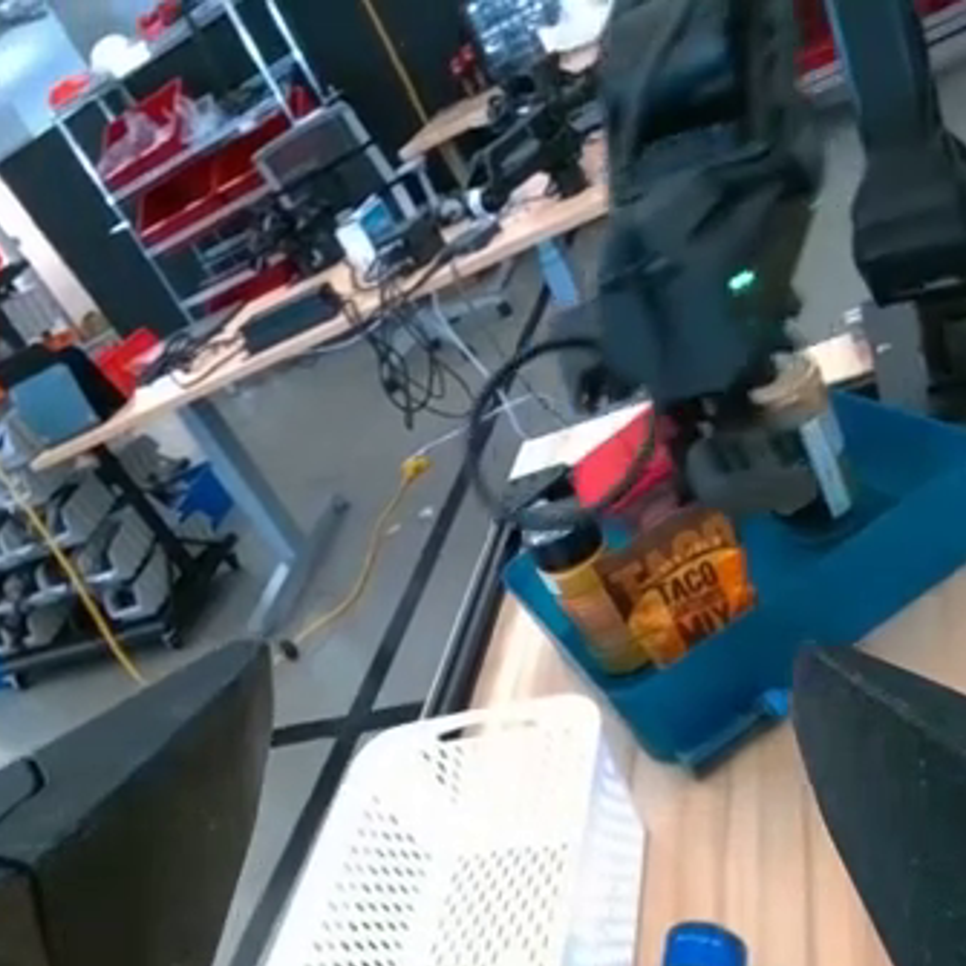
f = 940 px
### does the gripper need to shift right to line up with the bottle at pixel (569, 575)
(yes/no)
yes

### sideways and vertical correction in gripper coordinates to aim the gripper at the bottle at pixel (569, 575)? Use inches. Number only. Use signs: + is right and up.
[2.1, -5.8]

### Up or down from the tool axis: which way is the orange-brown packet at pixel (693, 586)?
down

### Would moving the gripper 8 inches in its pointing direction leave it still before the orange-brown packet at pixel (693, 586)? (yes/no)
yes

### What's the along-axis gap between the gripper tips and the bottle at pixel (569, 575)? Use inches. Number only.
15.2

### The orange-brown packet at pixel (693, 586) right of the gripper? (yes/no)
yes

